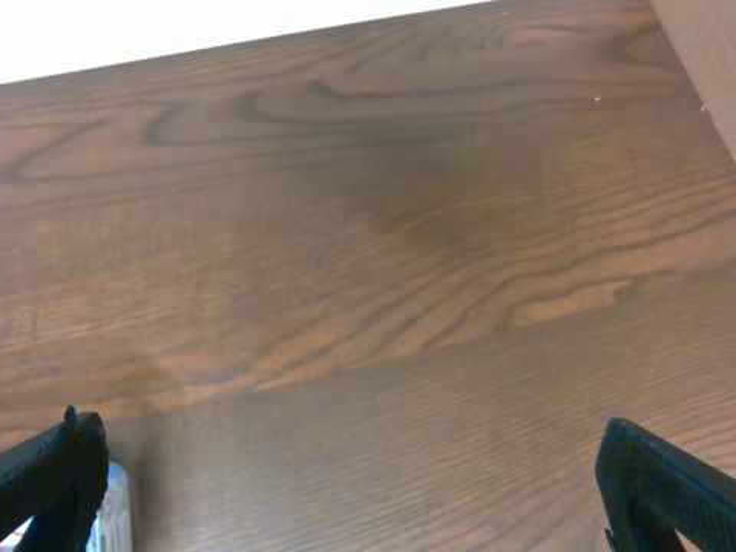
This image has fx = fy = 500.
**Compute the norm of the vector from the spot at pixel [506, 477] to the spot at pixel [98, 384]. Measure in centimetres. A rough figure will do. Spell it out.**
thirty-three centimetres

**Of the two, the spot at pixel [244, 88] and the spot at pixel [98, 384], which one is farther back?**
the spot at pixel [244, 88]

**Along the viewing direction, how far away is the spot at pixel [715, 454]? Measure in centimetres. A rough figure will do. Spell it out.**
forty-one centimetres

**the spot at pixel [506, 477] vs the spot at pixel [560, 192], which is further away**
the spot at pixel [560, 192]

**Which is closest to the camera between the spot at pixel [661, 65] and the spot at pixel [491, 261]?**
the spot at pixel [491, 261]

